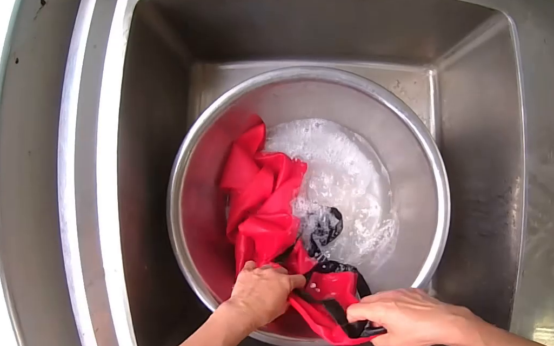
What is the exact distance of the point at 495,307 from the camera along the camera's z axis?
0.38 m

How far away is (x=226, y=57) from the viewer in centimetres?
61.7

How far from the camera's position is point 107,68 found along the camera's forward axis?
36.0cm

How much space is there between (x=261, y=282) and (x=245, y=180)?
0.21m

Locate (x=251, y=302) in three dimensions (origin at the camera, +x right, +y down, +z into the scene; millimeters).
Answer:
(-34, 154, 379)

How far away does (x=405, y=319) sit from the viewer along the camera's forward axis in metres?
0.30

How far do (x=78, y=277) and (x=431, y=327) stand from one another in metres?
0.41

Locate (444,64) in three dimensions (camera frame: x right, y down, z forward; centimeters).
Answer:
(31.5, -21.9, 56.1)

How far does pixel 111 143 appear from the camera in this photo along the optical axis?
35.9cm

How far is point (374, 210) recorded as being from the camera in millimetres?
588

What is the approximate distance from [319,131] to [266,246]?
0.738 feet

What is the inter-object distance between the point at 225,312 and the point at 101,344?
185mm

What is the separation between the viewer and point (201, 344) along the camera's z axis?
308 millimetres

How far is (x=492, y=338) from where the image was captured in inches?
9.53

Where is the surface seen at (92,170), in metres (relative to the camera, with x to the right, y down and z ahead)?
(-0.224, -0.008, 0.355)

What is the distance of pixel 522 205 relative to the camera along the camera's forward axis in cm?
33.6

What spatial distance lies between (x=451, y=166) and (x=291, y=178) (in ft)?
0.99
